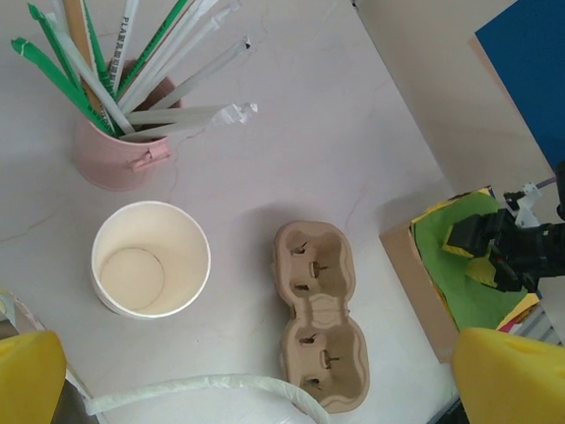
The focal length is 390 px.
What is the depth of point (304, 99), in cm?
61.5
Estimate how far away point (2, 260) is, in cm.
36.6
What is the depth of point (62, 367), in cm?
9.6
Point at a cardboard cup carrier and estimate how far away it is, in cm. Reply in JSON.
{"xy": [321, 311], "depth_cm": 43.6}
